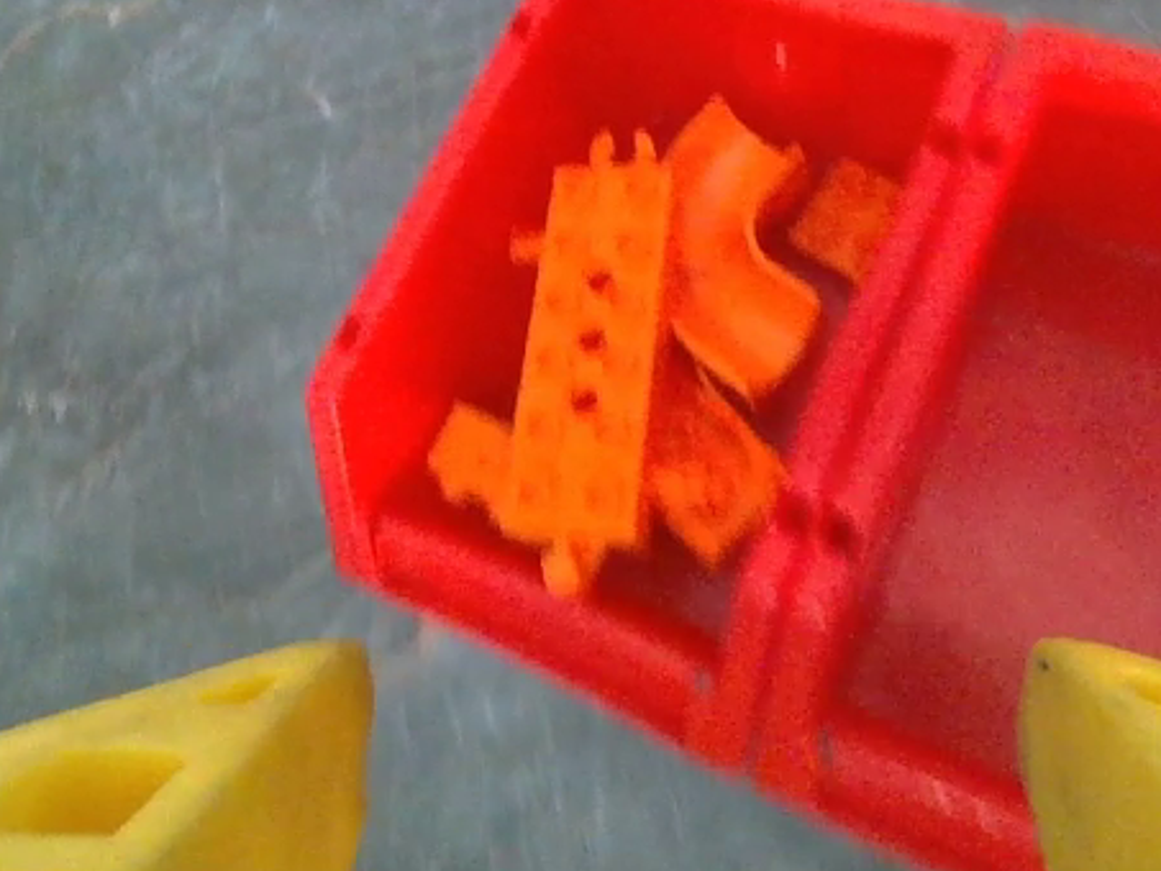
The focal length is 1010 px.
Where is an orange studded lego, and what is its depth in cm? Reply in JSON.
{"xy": [841, 229], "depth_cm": 28.9}
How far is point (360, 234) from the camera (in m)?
0.341
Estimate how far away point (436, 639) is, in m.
0.286
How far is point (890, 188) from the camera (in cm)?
28.9
